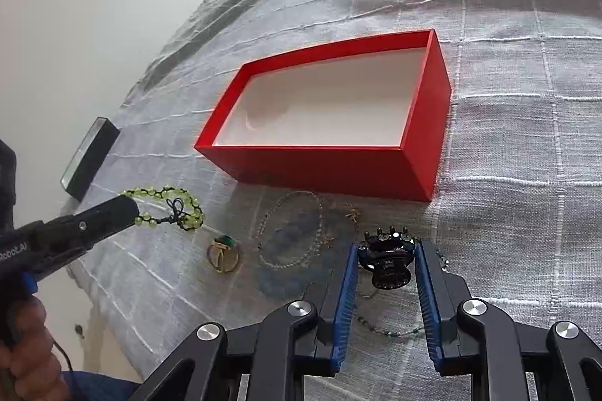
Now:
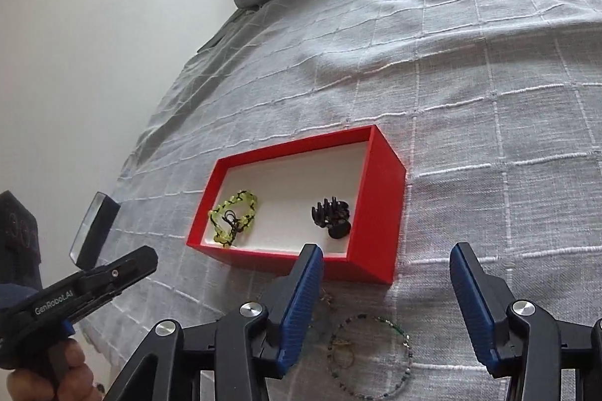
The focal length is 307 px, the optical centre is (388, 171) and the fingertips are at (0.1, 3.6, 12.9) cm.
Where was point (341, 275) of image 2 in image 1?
[379, 182]
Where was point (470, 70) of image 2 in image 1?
[517, 13]
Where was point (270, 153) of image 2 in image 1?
[305, 56]
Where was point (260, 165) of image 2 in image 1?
[292, 70]
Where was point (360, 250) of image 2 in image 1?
[413, 144]
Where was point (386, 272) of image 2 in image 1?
[428, 185]
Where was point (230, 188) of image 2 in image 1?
[253, 93]
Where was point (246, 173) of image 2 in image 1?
[274, 79]
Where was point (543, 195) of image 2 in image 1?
[591, 130]
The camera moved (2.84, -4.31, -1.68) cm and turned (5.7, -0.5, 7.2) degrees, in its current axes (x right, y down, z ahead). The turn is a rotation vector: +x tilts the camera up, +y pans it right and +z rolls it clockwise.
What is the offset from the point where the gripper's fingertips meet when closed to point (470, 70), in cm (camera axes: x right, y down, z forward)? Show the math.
Same point in image 1: (517, 13)
Lens distortion: too large to triangulate
Estimated depth: about 27.7 cm
Right of the camera: about 7.9 cm
Down from the camera: about -9.7 cm
Offset = (right, down, depth) - fingertips = (7.9, -9.7, 27.7) - (0.1, 3.6, 12.9) = (7.8, -13.3, 14.8) cm
Is that point where the fingertips would close? no
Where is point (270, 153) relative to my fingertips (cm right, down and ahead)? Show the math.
Same point in image 1: (305, 56)
Lens distortion: too large to triangulate
Estimated depth: about 24.8 cm
Right of the camera: about -10.0 cm
Down from the camera: about -1.6 cm
Offset = (right, down, depth) - fingertips = (-10.0, -1.6, 24.8) - (0.1, 3.6, 12.9) = (-10.1, -5.2, 11.9) cm
Is that point where the fingertips would close? no
